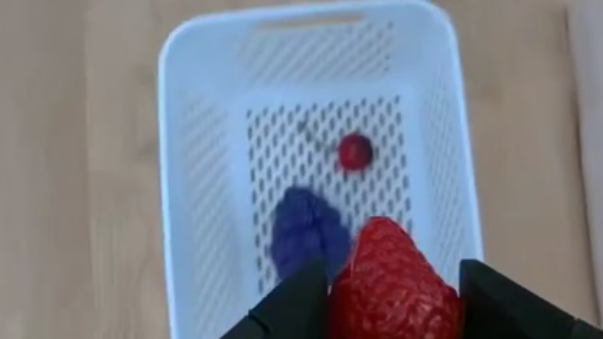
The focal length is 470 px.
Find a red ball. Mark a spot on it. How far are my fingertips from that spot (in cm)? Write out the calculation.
Where the fingertips would meet: pixel (406, 285), depth ~ 11.0 cm
Red ball: pixel (354, 149), depth ~ 29.2 cm
Ahead = object depth - fingertip depth = 29.2 - 11.0 = 18.2 cm
Right of the fingertips ~ -1.5 cm
Down from the fingertips ~ -5.3 cm
Straight-line distance = sqrt(ahead**2 + right**2 + down**2) = sqrt(18.2**2 + (-1.5)**2 + (-5.3)**2) = 19.0 cm
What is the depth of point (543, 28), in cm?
31.9
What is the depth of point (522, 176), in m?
0.31
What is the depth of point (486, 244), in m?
0.30
